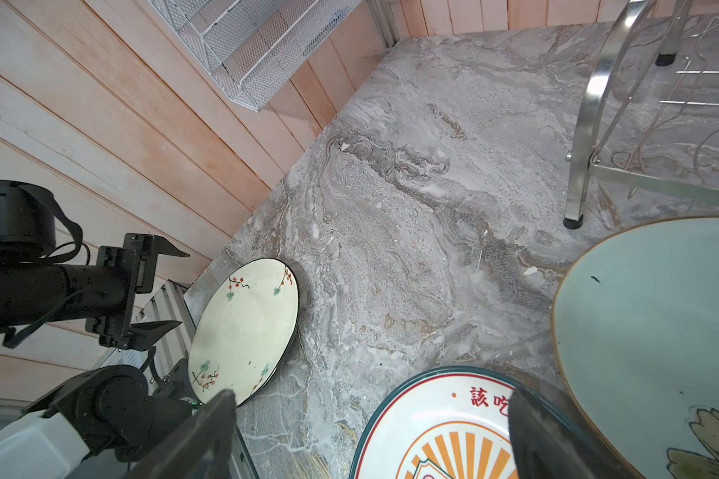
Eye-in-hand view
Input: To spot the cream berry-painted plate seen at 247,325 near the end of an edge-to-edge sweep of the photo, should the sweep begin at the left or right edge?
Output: Right
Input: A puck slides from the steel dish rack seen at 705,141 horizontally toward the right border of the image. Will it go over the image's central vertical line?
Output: No
